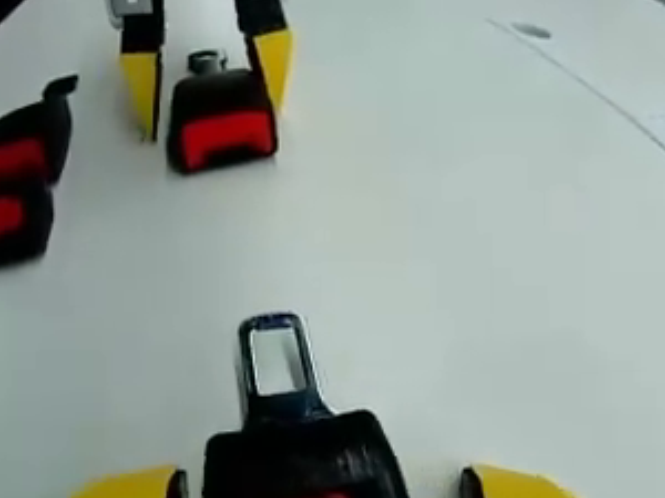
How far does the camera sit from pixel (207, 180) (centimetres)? It's 22.4 centimetres away.
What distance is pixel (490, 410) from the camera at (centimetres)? It's roughly 14.1 centimetres from the lens.
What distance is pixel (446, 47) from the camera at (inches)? Pixel (446, 47) sits about 14.2 inches away.
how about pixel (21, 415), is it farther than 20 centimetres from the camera No.
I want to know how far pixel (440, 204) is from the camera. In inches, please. Around 8.4 inches.
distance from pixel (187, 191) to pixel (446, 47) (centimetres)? It's about 26.0 centimetres.
